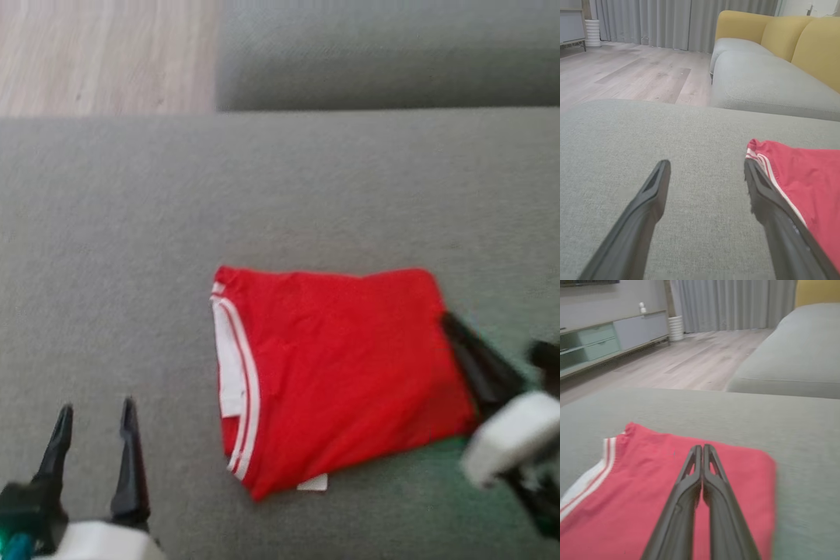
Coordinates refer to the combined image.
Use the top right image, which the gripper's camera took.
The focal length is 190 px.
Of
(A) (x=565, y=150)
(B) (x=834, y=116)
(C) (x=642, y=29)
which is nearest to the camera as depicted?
(A) (x=565, y=150)

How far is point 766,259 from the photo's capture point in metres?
0.17

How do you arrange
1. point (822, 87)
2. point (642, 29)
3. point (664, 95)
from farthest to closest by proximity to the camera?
point (642, 29) > point (664, 95) > point (822, 87)

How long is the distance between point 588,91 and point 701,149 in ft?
4.88

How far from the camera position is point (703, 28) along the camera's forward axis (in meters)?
3.38

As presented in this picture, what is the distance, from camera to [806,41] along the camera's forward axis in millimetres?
1331

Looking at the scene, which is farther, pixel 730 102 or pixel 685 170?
pixel 730 102

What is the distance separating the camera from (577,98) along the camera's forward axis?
1351 millimetres

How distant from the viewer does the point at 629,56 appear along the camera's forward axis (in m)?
2.63

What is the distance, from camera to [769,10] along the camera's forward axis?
3186mm

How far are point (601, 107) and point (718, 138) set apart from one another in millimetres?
280

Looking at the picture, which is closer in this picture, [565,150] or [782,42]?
[565,150]

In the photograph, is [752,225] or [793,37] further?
[793,37]

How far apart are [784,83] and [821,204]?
27.57 inches

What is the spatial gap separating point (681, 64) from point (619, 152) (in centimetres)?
248.1

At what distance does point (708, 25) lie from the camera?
11.022 ft

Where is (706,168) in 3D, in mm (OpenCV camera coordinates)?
(9, 41, 270)

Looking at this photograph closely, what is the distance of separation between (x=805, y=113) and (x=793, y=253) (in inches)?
28.22

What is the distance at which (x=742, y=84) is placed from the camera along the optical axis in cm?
74.6

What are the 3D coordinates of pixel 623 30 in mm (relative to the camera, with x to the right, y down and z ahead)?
(-1378, -1971, 3495)

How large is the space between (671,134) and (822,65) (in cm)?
114.9

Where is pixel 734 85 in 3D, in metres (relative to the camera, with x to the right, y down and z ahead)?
(0.136, -0.216, 0.754)

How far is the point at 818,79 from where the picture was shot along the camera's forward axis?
3.607 feet
